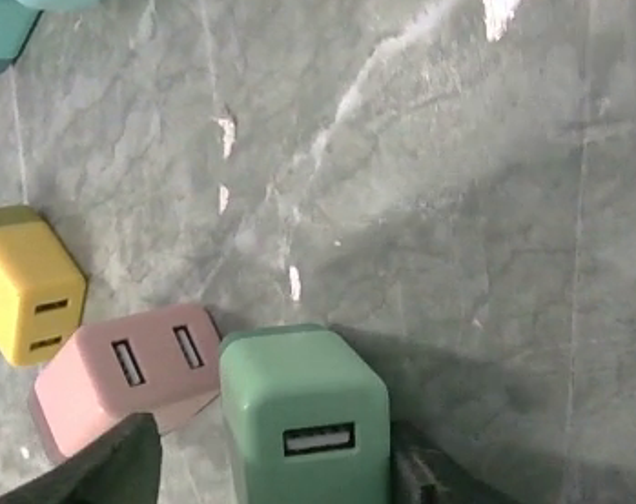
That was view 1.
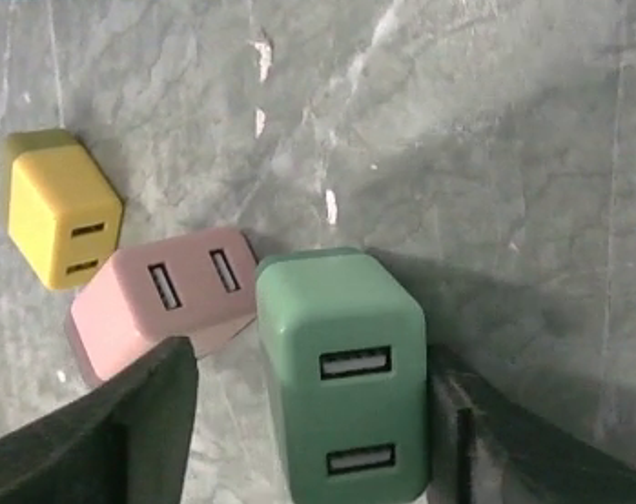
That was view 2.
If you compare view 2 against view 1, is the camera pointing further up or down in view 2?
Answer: Down
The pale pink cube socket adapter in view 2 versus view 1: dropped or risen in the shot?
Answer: Risen
